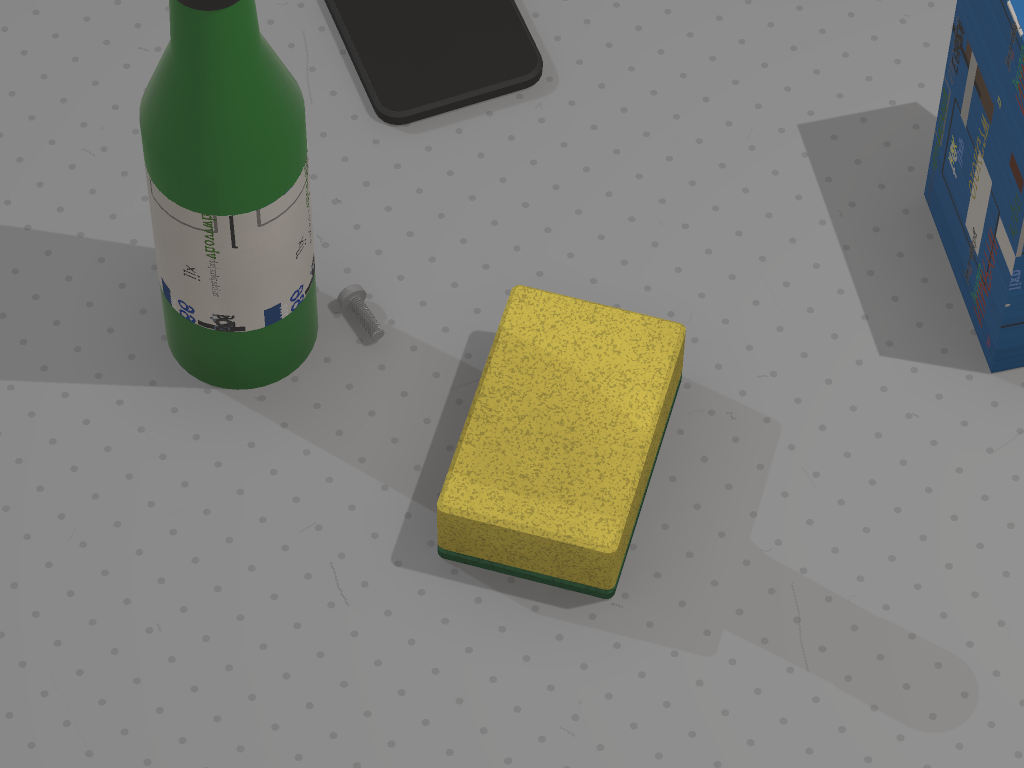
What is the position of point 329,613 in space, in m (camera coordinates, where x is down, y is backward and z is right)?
(0.086, -1.387, -0.068)

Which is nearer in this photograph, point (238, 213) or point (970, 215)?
point (238, 213)

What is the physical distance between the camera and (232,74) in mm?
1302

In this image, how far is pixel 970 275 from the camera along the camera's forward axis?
1.450 metres

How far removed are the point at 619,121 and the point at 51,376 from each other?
256mm

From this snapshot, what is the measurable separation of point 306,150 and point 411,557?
0.161 m

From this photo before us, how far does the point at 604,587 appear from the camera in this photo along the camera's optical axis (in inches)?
54.47

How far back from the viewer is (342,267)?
1.474m

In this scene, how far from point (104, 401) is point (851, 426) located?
0.950 feet

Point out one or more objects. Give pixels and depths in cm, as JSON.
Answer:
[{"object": "bolt", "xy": [360, 310], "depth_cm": 145.3}]

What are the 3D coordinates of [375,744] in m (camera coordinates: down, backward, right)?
(0.132, -1.357, -0.050)

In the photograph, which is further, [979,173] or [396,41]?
[396,41]

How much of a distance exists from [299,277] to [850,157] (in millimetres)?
247

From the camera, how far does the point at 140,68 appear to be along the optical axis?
1528 mm

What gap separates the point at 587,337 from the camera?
1.413m

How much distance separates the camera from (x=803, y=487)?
1.420 metres

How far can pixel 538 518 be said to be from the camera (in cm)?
136.8
